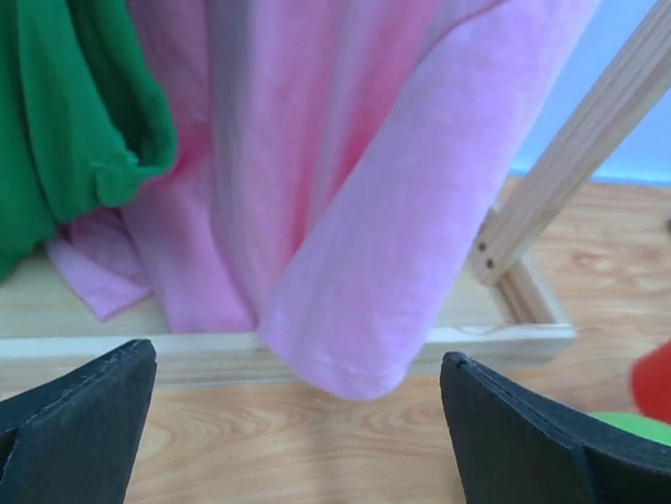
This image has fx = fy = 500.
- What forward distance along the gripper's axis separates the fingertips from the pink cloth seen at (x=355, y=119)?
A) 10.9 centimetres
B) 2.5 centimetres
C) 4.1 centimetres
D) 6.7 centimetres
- A
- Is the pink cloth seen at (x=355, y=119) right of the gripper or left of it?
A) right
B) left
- A
